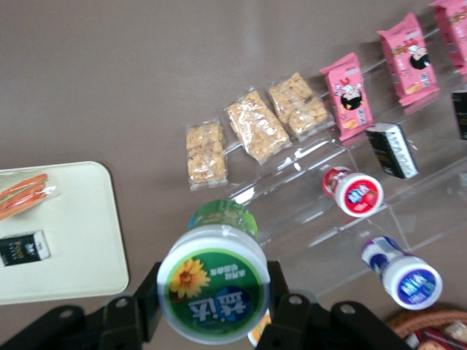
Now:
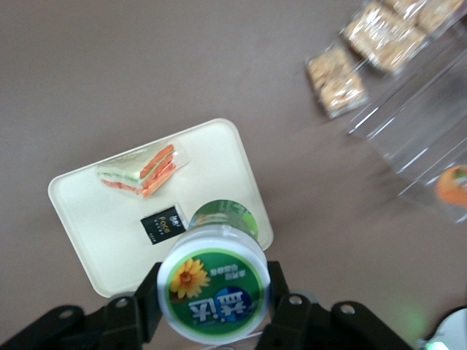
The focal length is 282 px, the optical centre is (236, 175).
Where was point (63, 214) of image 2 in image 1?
out of view
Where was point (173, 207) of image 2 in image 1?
[32, 234]
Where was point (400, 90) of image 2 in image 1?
[273, 175]
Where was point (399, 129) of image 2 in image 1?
[266, 210]
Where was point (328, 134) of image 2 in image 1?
[198, 199]
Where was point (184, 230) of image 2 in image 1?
[38, 259]
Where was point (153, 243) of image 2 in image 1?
[5, 264]
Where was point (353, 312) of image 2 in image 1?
on the gripper
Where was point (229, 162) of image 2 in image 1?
[99, 203]
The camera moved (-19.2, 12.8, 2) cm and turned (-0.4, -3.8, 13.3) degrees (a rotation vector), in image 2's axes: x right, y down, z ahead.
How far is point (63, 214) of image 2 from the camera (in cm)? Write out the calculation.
Match in image 1: out of view, so can't triangulate
Estimated depth ≈ 55.0 cm
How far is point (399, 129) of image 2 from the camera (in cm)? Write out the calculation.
Match in image 1: (266, 210)
Lens distortion: small
Corrected for the turn = (266, 210) rotated by (0.4, 3.8, -13.3) degrees = (292, 198)
Shift in x = 292 − 399 = -107 px
Pixels from centre = 292 − 236 = 56 px
Depth = (focal length × move right − pixels from centre × move ahead) / shift = (282 × (-19.2) − 56 × 2) / (-107) = (-5414.4 − 112) / (-107) = -5526.4 / (-107) = 51.6 cm
